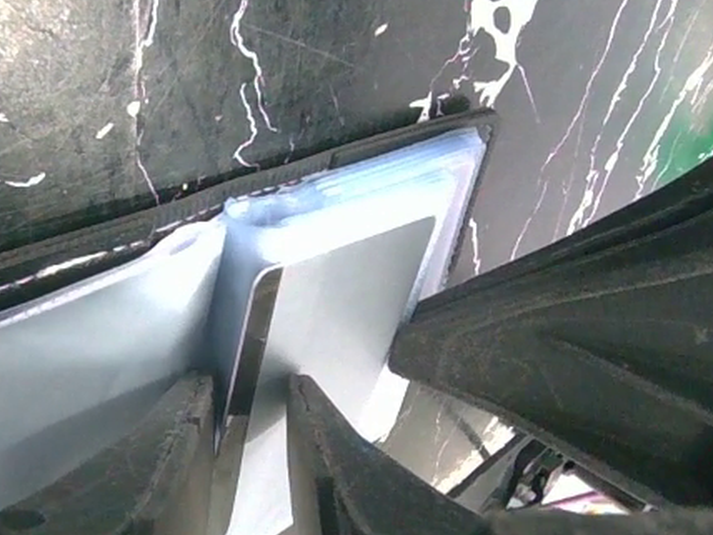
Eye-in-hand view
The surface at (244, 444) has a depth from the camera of 149 mm.
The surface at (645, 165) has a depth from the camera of 313 mm.
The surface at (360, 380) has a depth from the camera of 175 mm.
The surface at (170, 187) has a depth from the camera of 115 mm.
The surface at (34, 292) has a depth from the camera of 101 mm.
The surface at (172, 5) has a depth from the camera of 98 mm.
